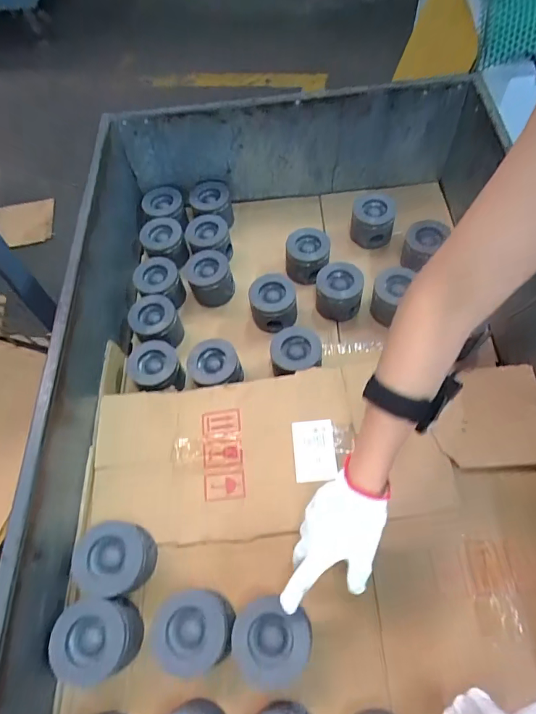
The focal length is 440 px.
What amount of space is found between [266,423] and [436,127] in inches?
29.06

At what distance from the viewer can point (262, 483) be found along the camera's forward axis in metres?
0.664

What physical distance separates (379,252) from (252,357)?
40.0 centimetres

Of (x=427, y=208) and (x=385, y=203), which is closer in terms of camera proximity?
(x=385, y=203)

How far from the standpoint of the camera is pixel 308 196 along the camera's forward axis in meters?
1.116

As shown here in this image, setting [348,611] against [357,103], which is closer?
[348,611]

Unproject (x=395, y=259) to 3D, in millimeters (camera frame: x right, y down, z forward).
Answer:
(291, -222, 1008)

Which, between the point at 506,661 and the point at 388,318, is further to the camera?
the point at 388,318

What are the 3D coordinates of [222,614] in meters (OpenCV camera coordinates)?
(-0.055, 0.316, 0.543)

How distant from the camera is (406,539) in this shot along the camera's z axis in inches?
24.01

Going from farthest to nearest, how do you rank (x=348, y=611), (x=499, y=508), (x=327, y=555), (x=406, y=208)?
(x=406, y=208)
(x=499, y=508)
(x=348, y=611)
(x=327, y=555)

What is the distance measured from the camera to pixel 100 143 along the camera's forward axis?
32.35 inches

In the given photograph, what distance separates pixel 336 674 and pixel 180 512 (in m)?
0.287

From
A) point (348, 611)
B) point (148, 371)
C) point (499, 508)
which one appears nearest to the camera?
point (348, 611)

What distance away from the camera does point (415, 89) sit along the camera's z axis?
0.861 metres

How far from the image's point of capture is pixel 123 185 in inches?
37.55

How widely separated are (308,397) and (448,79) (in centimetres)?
69.5

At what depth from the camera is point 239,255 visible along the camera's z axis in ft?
3.600

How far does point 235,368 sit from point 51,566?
0.405 m

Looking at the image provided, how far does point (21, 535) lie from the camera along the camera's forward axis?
1.704 feet

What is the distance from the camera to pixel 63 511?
599mm

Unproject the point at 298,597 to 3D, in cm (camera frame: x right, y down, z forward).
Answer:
(3.3, 26.5, 48.7)

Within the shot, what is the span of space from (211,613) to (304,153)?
3.041 feet
